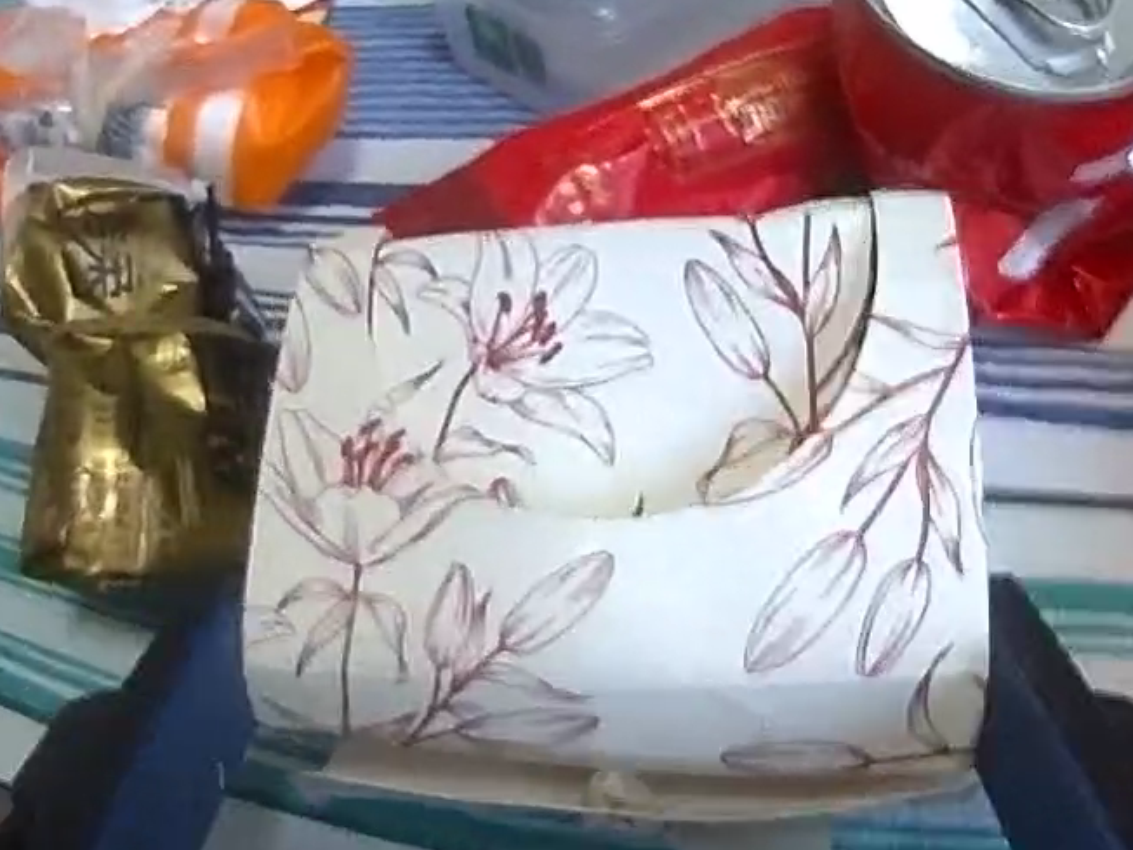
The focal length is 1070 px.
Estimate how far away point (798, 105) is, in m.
0.170
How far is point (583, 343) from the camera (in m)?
0.119
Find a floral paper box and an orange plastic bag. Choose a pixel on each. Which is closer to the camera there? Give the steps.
Floral paper box: at (610, 482), depth ≈ 11.2 cm
Orange plastic bag: at (159, 99), depth ≈ 19.2 cm
Depths: 11.2 < 19.2
Answer: floral paper box
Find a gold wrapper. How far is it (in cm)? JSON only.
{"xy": [115, 378], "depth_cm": 14.3}
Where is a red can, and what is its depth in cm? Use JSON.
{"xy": [1010, 65], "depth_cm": 13.6}
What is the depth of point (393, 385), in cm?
11.8
